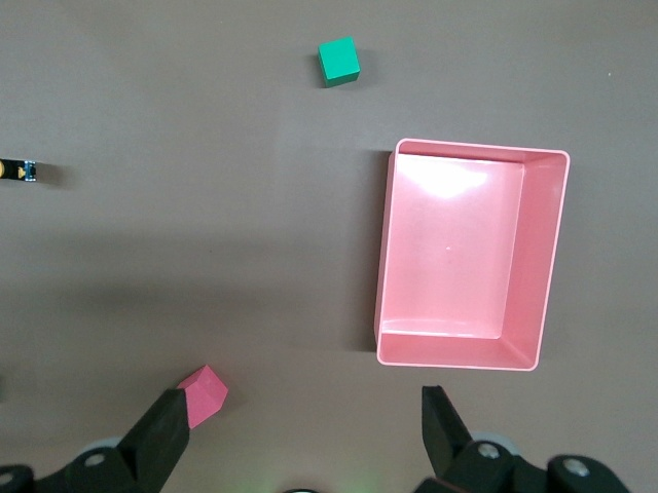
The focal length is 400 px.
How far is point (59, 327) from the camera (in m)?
0.66
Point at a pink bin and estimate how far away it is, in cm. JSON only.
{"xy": [468, 354], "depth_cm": 63.0}
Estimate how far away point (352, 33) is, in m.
0.60
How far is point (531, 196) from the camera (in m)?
0.63
